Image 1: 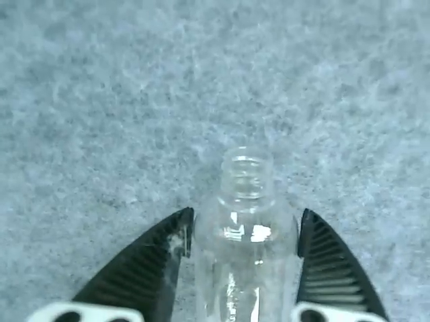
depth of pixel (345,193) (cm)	13.5
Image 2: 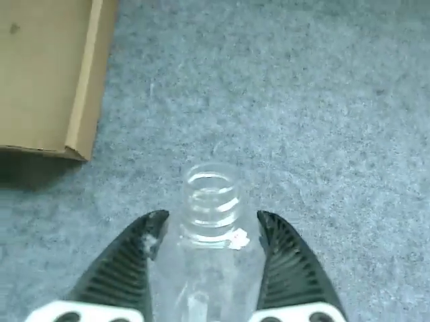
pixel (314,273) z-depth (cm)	8.8
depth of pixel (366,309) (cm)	22.7
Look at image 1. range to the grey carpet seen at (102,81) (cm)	11.8
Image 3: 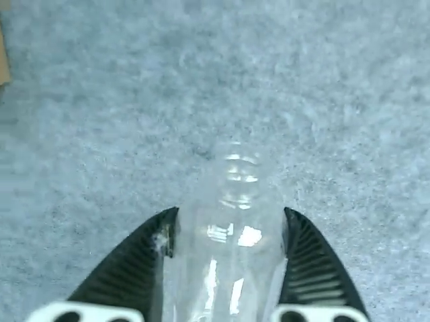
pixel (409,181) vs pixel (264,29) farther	pixel (409,181)
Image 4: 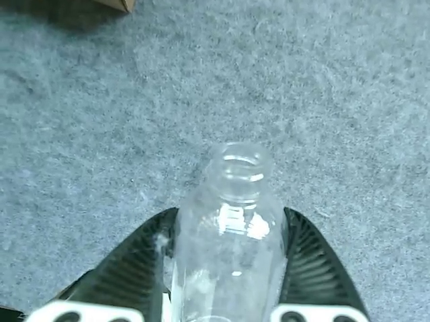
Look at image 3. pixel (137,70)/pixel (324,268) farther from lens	pixel (137,70)
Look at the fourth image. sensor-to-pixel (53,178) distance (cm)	22.5
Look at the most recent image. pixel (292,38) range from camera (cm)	22.7
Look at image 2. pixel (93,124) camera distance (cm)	20.9
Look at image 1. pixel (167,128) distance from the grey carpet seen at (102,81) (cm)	3.0
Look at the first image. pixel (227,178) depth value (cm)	12.9
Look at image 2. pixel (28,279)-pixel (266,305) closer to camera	pixel (266,305)
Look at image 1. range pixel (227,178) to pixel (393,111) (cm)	7.2
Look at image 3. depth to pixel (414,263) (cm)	20.0
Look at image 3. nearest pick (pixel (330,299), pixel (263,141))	pixel (330,299)
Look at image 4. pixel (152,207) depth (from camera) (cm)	23.8
